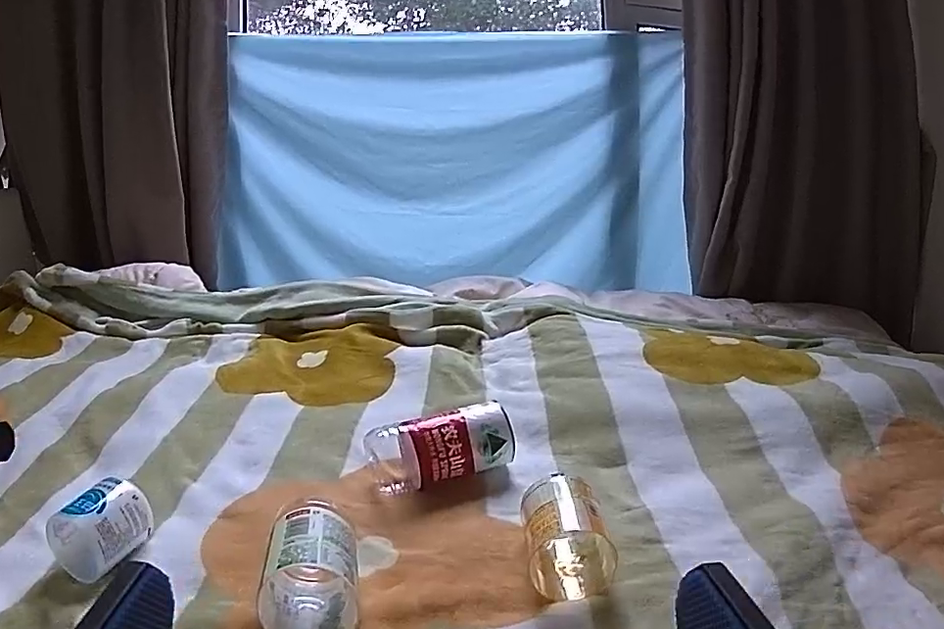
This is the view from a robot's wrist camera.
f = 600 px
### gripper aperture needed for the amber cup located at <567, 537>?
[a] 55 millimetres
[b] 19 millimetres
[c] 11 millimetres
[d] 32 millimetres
a

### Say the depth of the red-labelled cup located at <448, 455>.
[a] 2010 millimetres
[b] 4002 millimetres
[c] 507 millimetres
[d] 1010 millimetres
c

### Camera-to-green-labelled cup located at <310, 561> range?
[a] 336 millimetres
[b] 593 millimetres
a

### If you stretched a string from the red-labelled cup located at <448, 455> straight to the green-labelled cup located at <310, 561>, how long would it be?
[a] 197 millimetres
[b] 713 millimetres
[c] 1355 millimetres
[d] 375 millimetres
a

